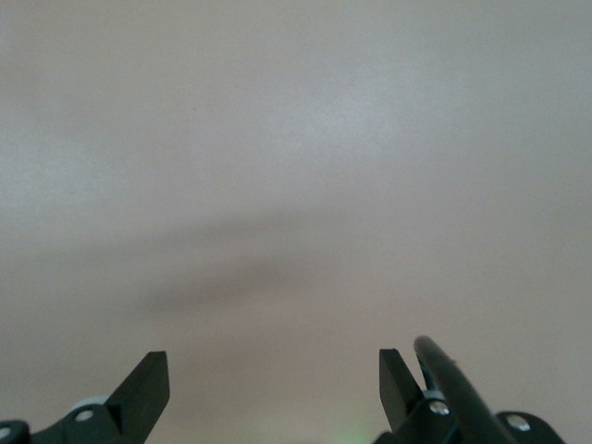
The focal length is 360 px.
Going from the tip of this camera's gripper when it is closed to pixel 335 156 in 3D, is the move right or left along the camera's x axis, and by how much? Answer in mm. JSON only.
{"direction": "right", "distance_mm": 73}

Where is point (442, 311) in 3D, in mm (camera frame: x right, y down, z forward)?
(260, 158, 642)

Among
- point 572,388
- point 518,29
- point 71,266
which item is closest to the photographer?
point 518,29

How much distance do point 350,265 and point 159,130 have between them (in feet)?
1.291

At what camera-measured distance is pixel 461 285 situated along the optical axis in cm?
63.4

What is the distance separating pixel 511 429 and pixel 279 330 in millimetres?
575

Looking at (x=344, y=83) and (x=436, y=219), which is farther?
(x=436, y=219)

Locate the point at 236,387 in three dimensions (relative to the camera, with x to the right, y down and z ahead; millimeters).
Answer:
(-115, 305, 664)

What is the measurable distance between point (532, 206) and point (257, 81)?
0.511 metres

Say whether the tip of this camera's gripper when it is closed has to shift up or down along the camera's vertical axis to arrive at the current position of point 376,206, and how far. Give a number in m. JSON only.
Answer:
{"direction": "up", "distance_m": 0.088}

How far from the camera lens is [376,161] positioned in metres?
0.599

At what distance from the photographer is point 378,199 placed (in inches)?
23.98

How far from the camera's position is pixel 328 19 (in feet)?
1.844

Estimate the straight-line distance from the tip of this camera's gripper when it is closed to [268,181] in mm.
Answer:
460

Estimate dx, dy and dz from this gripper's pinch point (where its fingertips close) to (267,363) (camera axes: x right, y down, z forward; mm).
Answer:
(-45, 199, 493)

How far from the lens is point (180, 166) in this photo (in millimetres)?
598

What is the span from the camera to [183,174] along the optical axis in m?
0.601

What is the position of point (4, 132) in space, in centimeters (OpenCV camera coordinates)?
(-48.8, -15.1, 58.9)

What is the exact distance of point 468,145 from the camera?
595 millimetres

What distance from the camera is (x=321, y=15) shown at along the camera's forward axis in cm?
56.1

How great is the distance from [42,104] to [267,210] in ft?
1.342

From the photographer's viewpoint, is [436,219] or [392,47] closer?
[392,47]

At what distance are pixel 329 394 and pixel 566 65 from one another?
2.278 feet

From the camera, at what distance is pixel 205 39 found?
0.567 meters

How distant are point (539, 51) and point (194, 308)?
71.9 centimetres

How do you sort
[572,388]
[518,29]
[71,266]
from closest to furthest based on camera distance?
[518,29]
[71,266]
[572,388]
